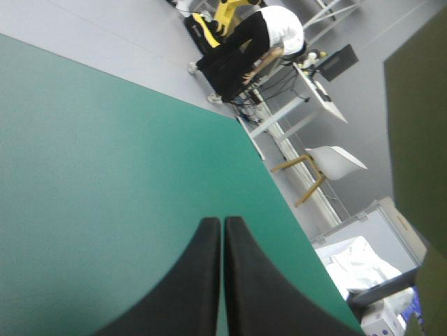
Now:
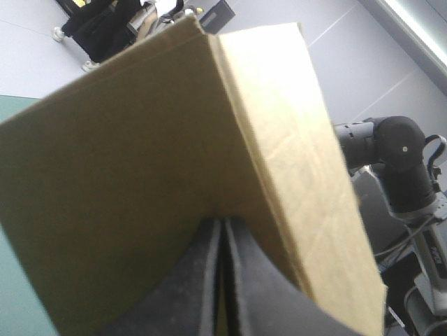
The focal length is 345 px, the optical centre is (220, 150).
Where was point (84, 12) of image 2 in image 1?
[216, 52]
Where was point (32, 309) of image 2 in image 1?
hidden
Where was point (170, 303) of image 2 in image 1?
on the gripper
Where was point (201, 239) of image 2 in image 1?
on the gripper
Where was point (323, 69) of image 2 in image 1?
out of view
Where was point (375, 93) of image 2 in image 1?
out of view
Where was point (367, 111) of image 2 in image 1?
out of view
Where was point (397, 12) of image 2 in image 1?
out of view
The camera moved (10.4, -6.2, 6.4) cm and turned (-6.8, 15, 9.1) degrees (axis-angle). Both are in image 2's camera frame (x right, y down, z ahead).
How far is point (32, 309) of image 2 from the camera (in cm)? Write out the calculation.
Same point in image 1: hidden, so can't triangulate
Estimated depth: about 40.8 cm
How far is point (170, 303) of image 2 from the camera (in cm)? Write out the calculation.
Same point in image 1: it moves with the camera, so can't triangulate
Estimated depth: about 6.9 cm
